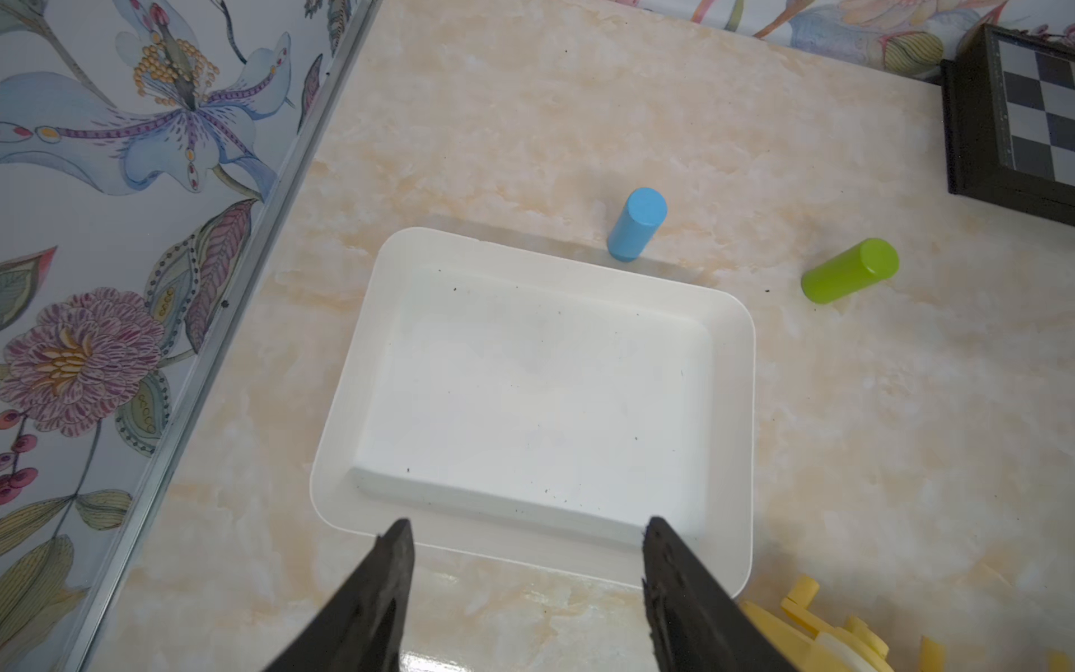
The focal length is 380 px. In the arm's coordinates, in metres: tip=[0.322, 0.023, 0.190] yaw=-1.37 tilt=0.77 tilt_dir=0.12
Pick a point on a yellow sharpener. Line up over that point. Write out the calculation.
Yellow sharpener: at (823, 649)
Going straight down, the gripper lands at: (515, 482)
Error right in the image ≈ 0.162 m
Error up in the image ≈ -0.077 m
Image right, in the arm's axes = (cos(yaw), sin(yaw)) = (cos(-1.37), sin(-1.37)) = (0.199, -0.980)
Image up, in the arm's axes = (-sin(yaw), cos(yaw)) = (0.980, 0.199)
Move = error right * image right + error up * image up = 0.162 * (0.199, -0.980) + (-0.077) * (0.980, 0.199) = (-0.043, -0.174) m
New position = tip + move = (0.322, 0.023) + (-0.043, -0.174) = (0.279, -0.151) m
Length of the move = sqrt((-0.043)^2 + (-0.174)^2) = 0.179 m
Lined up to begin with (within 0.02 m)? 0.179 >= 0.02, so no
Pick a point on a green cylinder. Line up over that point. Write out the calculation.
Green cylinder: at (868, 264)
Going straight down, the gripper lands at: (515, 482)
Error right in the image ≈ 0.249 m
Error up in the image ≈ 0.136 m
Image right, in the arm's axes = (cos(yaw), sin(yaw)) = (cos(-1.37), sin(-1.37)) = (0.199, -0.980)
Image up, in the arm's axes = (-sin(yaw), cos(yaw)) = (0.980, 0.199)
Move = error right * image right + error up * image up = 0.249 * (0.199, -0.980) + 0.136 * (0.980, 0.199) = (0.183, -0.217) m
New position = tip + move = (0.322, 0.023) + (0.183, -0.217) = (0.505, -0.194) m
Length of the move = sqrt(0.183^2 + (-0.217)^2) = 0.284 m
Lined up to begin with (within 0.02 m)? 0.284 >= 0.02, so no
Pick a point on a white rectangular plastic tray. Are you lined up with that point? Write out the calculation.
White rectangular plastic tray: at (543, 411)
Going straight down, the gripper lands at: (515, 482)
Error right in the image ≈ 0.021 m
Error up in the image ≈ 0.046 m
Image right, in the arm's axes = (cos(yaw), sin(yaw)) = (cos(-1.37), sin(-1.37)) = (0.199, -0.980)
Image up, in the arm's axes = (-sin(yaw), cos(yaw)) = (0.980, 0.199)
Move = error right * image right + error up * image up = 0.021 * (0.199, -0.980) + 0.046 * (0.980, 0.199) = (0.049, -0.011) m
New position = tip + move = (0.322, 0.023) + (0.049, -0.011) = (0.371, 0.012) m
Length of the move = sqrt(0.049^2 + (-0.011)^2) = 0.050 m
Lined up (within 0.02 m)? 0.050 >= 0.02, so no
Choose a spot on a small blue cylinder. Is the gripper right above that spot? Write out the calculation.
Small blue cylinder: at (644, 213)
Going straight down, the gripper lands at: (515, 482)
Error right in the image ≈ 0.089 m
Error up in the image ≈ 0.170 m
Image right, in the arm's axes = (cos(yaw), sin(yaw)) = (cos(-1.37), sin(-1.37)) = (0.199, -0.980)
Image up, in the arm's axes = (-sin(yaw), cos(yaw)) = (0.980, 0.199)
Move = error right * image right + error up * image up = 0.089 * (0.199, -0.980) + 0.170 * (0.980, 0.199) = (0.184, -0.053) m
New position = tip + move = (0.322, 0.023) + (0.184, -0.053) = (0.506, -0.030) m
Length of the move = sqrt(0.184^2 + (-0.053)^2) = 0.191 m
Lined up (within 0.02 m)? 0.191 >= 0.02, so no
